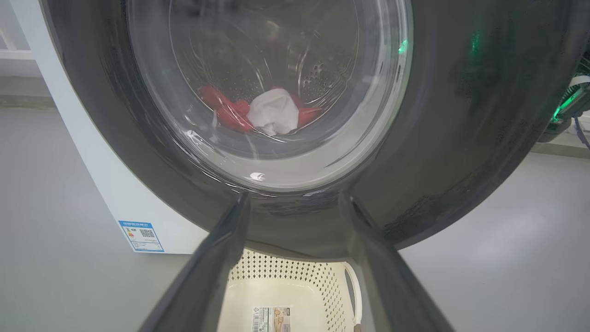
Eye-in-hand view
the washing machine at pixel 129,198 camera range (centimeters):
41
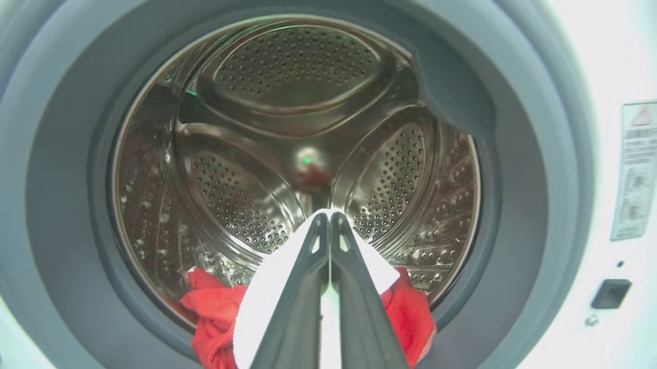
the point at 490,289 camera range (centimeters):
17
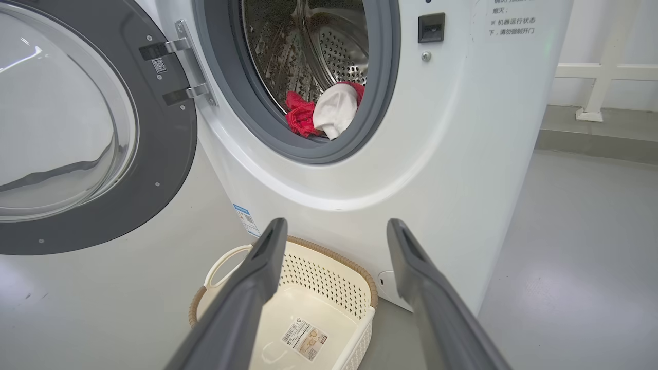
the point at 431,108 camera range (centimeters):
25
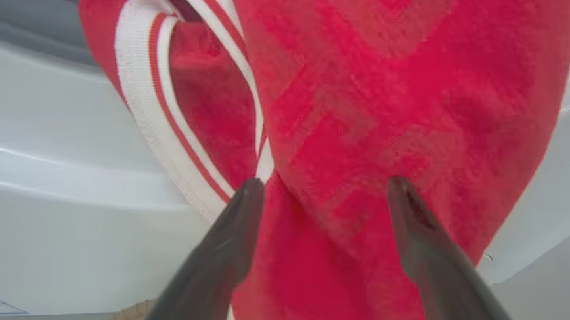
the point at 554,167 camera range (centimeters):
19
